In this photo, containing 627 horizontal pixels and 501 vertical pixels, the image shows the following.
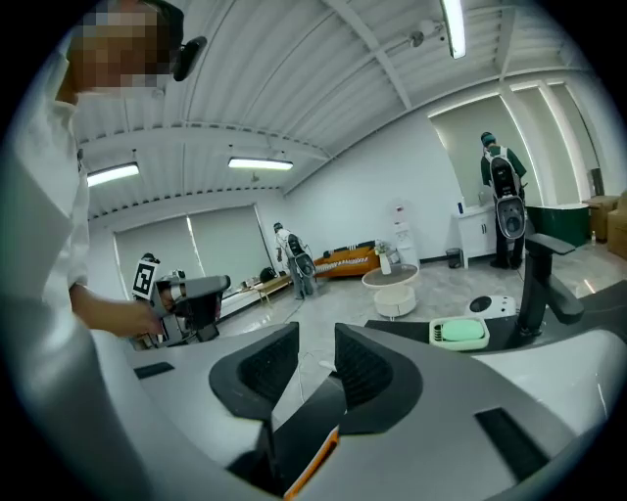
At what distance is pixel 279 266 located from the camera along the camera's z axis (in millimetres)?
4248

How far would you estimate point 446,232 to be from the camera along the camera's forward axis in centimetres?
208.8

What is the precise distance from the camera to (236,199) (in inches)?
138.66

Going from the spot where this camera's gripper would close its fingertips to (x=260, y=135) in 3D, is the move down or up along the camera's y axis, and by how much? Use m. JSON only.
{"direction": "up", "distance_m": 1.875}

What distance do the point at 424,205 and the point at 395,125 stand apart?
1.642m

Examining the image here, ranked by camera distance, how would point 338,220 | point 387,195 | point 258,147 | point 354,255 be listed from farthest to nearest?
point 338,220 > point 354,255 > point 387,195 > point 258,147

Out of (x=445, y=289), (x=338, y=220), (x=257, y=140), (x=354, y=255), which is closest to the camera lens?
(x=445, y=289)

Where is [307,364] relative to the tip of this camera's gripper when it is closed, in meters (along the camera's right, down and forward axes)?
(-0.088, 1.031, 1.085)

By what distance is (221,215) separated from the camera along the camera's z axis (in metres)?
3.358

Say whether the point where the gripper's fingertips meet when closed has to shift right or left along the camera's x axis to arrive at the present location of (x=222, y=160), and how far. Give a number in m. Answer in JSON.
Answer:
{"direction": "left", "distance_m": 1.707}

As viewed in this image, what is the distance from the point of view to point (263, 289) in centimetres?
311.8

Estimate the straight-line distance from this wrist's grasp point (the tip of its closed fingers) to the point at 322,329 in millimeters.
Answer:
1858

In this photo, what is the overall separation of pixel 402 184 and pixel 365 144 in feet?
3.778

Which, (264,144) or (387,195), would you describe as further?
(387,195)

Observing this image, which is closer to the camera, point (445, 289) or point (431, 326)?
point (431, 326)

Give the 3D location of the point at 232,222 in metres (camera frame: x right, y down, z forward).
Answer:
(-2.220, -0.723, 3.544)

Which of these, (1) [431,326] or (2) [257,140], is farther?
(2) [257,140]

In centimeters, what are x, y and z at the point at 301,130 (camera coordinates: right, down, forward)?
(-27.8, -209.3, 216.4)

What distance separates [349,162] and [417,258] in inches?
97.28

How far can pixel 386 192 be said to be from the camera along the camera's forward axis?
2644 millimetres

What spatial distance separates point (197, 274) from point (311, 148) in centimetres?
375.8

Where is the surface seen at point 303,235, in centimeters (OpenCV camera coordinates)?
(-43.2, -45.7, 454.3)

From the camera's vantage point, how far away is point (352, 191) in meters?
3.144

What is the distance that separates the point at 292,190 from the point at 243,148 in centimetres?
236.1

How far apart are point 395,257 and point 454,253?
0.984 meters

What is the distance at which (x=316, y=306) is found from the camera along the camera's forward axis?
94.31 inches

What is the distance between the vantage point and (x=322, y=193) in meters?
3.683
